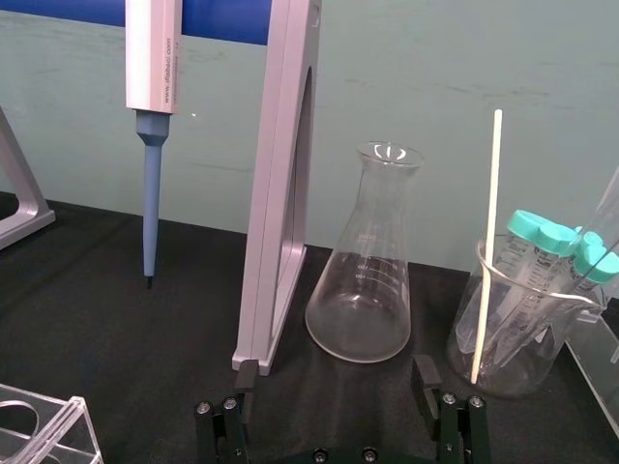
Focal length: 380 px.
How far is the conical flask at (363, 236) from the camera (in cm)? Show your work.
Actual size ≈ 15.3 cm
Opposite edges: (355, 360), (370, 143)
Apparent size = √((370 - 355)² + (360 - 143)²) = 218 px
Depth = focal length × actual size / apparent size = 380 × 15.3 / 218 = 26.7 cm
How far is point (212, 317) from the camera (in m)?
0.308
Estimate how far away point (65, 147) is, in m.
0.725
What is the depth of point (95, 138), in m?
0.703
